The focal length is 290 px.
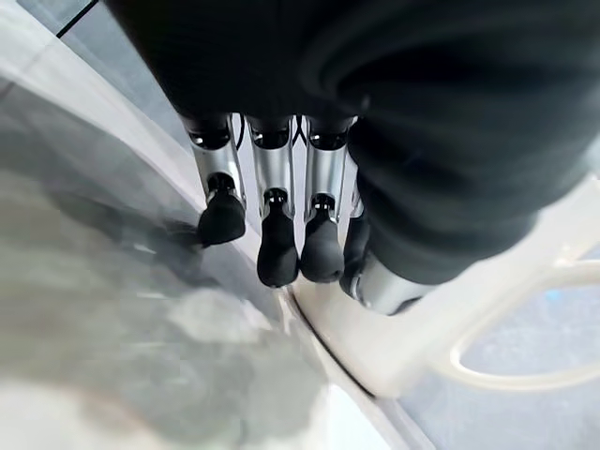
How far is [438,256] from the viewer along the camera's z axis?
77 millimetres

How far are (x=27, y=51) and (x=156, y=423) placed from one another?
0.208 metres

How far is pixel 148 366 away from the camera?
74 millimetres

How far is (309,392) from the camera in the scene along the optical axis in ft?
0.449

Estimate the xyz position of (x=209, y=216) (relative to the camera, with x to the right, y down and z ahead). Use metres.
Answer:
(-0.041, -0.011, 0.123)

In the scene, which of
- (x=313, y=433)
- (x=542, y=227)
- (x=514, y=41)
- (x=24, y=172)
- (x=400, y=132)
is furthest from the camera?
(x=542, y=227)

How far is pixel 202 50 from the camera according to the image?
0.061 m

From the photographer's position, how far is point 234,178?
13.0 centimetres

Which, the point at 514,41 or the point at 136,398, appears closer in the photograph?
the point at 514,41

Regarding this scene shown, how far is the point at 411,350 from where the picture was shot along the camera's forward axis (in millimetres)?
203

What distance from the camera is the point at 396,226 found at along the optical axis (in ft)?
0.250

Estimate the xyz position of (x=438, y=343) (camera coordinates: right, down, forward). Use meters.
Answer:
(0.092, 0.070, 0.203)

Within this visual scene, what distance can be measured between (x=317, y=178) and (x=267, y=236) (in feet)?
0.112

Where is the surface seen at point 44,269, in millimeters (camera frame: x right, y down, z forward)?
(-62, 6, 69)

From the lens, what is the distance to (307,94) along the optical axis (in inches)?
2.63

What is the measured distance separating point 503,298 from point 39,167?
24.4 cm

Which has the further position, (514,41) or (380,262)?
(380,262)

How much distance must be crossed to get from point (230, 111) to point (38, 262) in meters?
0.059

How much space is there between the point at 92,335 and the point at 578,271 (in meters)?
0.246

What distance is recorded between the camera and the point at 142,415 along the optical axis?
64 millimetres

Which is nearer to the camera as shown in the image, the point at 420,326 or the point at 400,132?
the point at 400,132

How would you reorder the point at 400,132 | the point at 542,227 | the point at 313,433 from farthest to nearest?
the point at 542,227 → the point at 313,433 → the point at 400,132
